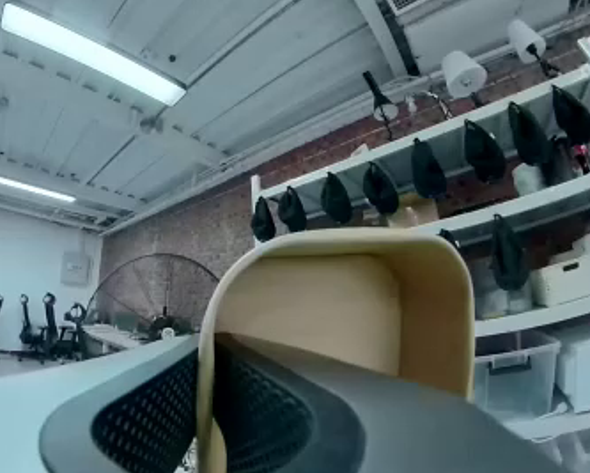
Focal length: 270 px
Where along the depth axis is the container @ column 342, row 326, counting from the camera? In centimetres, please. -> 15.3
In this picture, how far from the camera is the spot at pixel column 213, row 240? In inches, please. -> 109.4
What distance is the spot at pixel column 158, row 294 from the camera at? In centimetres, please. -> 122.9
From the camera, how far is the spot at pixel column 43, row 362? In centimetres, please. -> 285.5
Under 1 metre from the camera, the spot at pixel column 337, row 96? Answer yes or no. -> no
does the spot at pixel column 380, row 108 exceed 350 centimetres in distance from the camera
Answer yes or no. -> no
